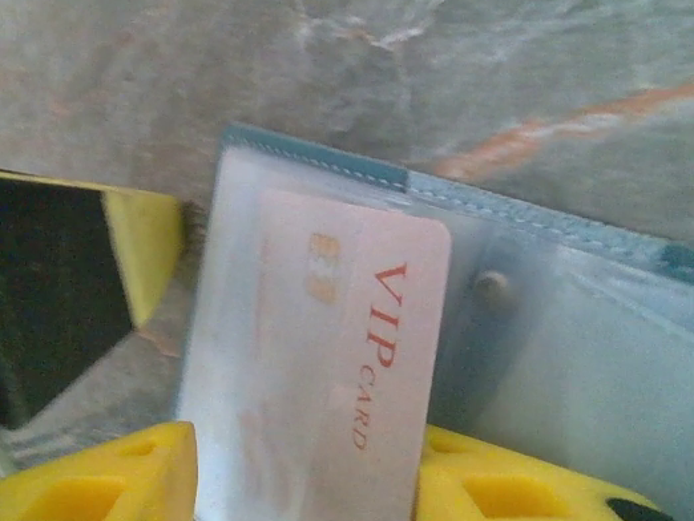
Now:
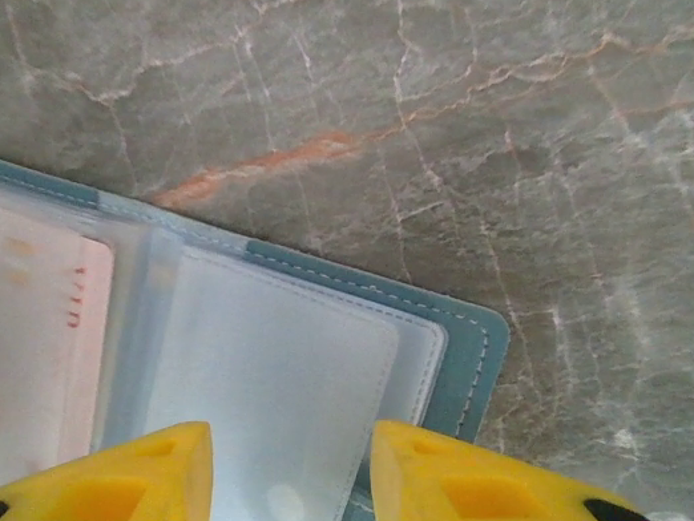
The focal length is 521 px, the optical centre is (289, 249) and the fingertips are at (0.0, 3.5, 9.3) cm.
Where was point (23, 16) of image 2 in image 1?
out of view
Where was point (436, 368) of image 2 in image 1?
out of view
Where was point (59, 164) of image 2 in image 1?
[324, 126]
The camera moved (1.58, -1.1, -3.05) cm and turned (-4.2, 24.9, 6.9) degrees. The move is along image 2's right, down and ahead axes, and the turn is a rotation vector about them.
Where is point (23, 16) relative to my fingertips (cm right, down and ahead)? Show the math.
In image 1: out of view, so can't triangulate
Depth ≈ 13.4 cm
Right of the camera = (x - centre x) * depth / focal length = (23 - 289) * 13.4 / 521 = -6.8 cm
Down from the camera = (y - centre y) * depth / focal length = (16 - 249) * 13.4 / 521 = -6.0 cm
From the fingertips = (right, down, depth) - fingertips = (-6.8, -6.0, 13.4) - (0.0, 3.5, 9.3) = (-6.8, -9.5, 4.1) cm
If I closed now, would that point be between the fingertips? no
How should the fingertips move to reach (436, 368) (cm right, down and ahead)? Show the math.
In image 1: out of view, so can't triangulate
Depth ≈ 10.9 cm
Right of the camera = (x - centre x) * depth / focal length = (436 - 289) * 10.9 / 521 = 3.1 cm
Down from the camera = (y - centre y) * depth / focal length = (368 - 249) * 10.9 / 521 = 2.5 cm
From the fingertips = (right, down, depth) - fingertips = (3.1, 2.5, 10.9) - (0.0, 3.5, 9.3) = (3.1, -1.0, 1.6) cm
If I closed now, would that point be between the fingertips? no
